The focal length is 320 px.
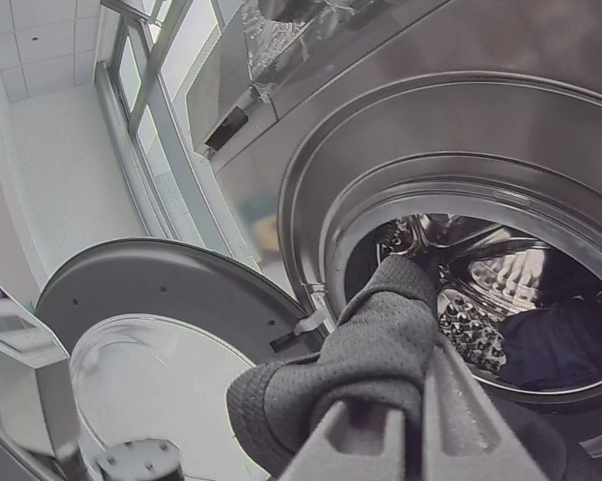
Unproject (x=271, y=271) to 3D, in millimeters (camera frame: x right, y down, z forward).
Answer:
(-40, 41, 453)

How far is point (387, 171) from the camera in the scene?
0.22 metres

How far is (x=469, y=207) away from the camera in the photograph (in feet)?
0.57

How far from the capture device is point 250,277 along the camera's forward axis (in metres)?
0.39

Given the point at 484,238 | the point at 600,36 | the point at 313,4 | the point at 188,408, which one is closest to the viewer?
the point at 600,36

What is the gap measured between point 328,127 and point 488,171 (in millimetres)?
124

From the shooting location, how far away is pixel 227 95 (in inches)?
12.08

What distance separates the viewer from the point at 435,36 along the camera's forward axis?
133 millimetres

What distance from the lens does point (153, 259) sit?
373mm

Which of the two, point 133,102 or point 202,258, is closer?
point 202,258

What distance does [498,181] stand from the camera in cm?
15.8

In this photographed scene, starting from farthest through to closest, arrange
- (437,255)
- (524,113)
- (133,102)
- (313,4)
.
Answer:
(133,102) → (437,255) → (313,4) → (524,113)

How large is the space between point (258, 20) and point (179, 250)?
0.26m

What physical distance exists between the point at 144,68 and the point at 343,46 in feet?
9.99

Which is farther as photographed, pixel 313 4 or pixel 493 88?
pixel 313 4

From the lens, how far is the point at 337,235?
29.3 centimetres

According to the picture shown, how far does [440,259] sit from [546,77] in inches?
20.47

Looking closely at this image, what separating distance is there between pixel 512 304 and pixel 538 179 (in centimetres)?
44.5

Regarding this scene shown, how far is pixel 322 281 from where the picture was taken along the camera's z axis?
368 mm

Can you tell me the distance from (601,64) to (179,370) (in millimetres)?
441

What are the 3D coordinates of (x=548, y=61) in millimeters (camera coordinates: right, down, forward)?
(108, -78, 98)

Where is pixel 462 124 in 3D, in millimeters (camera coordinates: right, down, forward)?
(89, -63, 155)

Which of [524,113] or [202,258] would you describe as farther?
[202,258]
